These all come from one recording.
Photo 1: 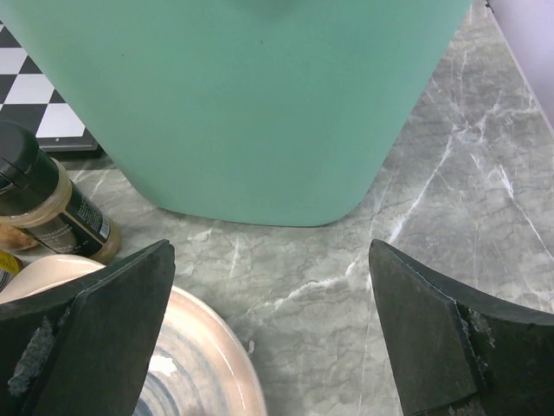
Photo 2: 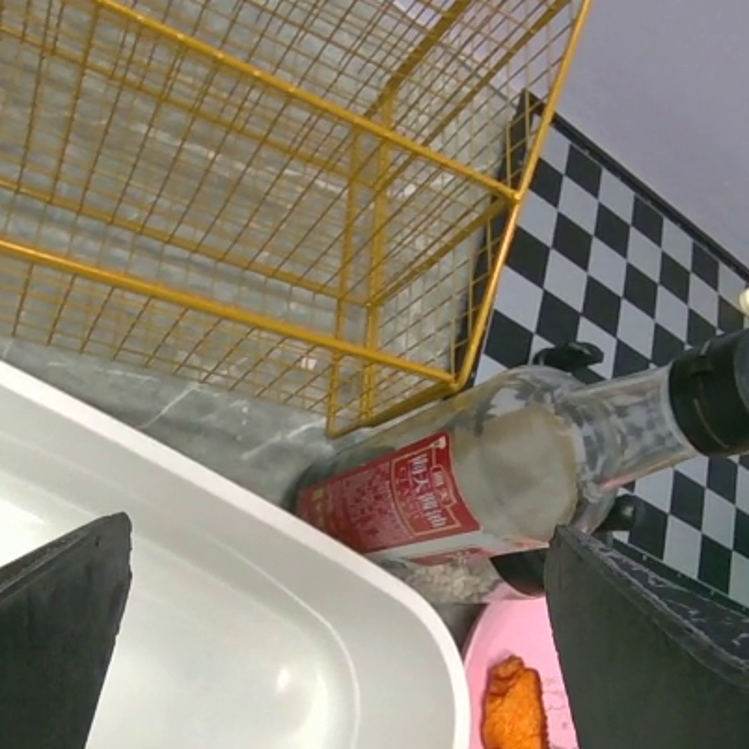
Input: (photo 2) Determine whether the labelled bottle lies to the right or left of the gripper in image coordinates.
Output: Right
